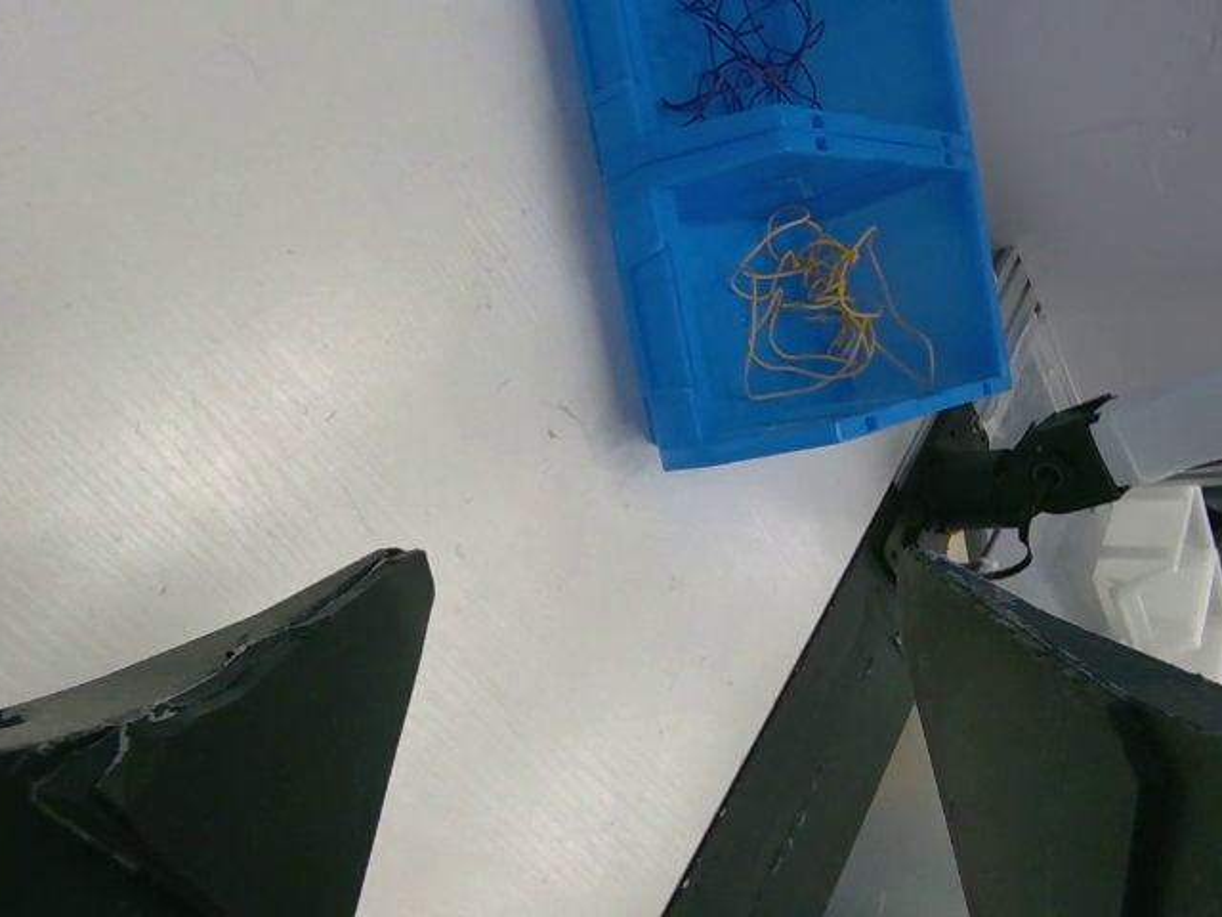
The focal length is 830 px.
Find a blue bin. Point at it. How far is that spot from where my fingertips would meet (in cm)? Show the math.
Where the fingertips would meet: pixel (659, 569), depth ~ 14.9 cm
Blue bin: pixel (694, 205), depth ~ 45.1 cm
Forward = object depth - fingertip depth = 45.1 - 14.9 = 30.2 cm
Right of the fingertips ~ 1.6 cm
Down from the fingertips ~ -16.0 cm
Straight-line distance = sqrt(forward**2 + right**2 + down**2) = sqrt(30.2**2 + 1.6**2 + (-16.0)**2) = 34.2 cm
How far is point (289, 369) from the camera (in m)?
0.328
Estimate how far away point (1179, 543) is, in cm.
87.0
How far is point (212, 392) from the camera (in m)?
0.308
